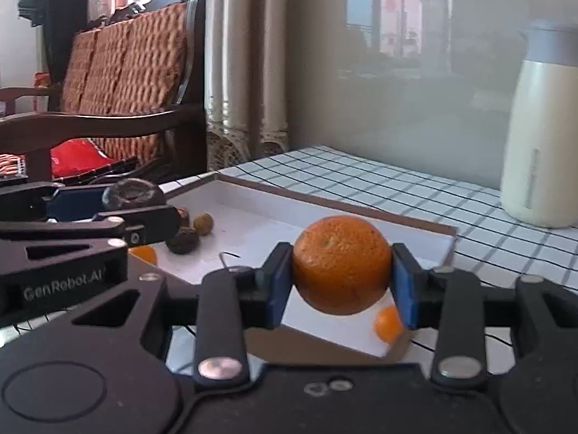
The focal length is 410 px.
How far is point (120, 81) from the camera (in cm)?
125.0
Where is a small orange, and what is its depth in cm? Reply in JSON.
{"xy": [383, 325], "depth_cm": 28.7}
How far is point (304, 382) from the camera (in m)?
0.055
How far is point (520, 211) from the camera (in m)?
0.507
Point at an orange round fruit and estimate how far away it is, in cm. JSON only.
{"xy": [340, 256], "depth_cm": 12.3}
